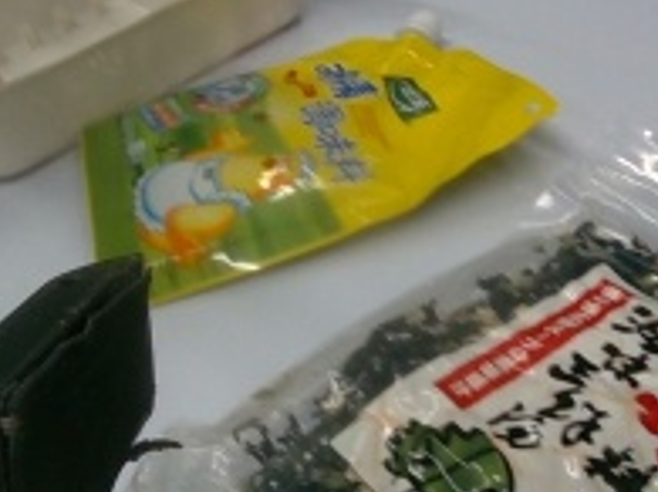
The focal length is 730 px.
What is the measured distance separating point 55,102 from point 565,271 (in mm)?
254

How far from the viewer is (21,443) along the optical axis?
6.6 centimetres

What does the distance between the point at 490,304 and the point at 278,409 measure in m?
0.08

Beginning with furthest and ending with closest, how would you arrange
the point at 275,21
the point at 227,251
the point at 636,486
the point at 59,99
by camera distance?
the point at 275,21
the point at 59,99
the point at 227,251
the point at 636,486

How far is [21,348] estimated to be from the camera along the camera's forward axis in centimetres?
7.3

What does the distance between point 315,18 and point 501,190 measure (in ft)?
0.65

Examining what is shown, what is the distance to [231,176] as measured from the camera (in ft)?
1.04

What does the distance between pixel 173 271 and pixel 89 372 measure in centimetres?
22.2

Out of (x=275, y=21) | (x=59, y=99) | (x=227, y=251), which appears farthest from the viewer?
(x=275, y=21)

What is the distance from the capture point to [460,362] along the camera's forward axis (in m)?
0.22

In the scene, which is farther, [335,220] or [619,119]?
[619,119]

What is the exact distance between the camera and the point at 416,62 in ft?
1.24

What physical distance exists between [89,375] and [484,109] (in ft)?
0.89

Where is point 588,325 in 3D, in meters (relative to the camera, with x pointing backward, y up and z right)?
(-0.228, -0.025, 0.083)

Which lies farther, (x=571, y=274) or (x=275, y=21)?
(x=275, y=21)

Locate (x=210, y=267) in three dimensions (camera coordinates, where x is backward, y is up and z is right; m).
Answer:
(-0.296, -0.009, -0.047)

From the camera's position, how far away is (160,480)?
203 mm

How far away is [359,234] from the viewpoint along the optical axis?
30.9 centimetres

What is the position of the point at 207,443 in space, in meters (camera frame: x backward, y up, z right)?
(-0.209, -0.056, -0.034)

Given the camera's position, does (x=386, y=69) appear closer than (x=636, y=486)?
No

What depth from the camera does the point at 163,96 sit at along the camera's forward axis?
403mm

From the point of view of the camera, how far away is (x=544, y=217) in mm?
292

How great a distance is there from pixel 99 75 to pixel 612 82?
0.26 meters
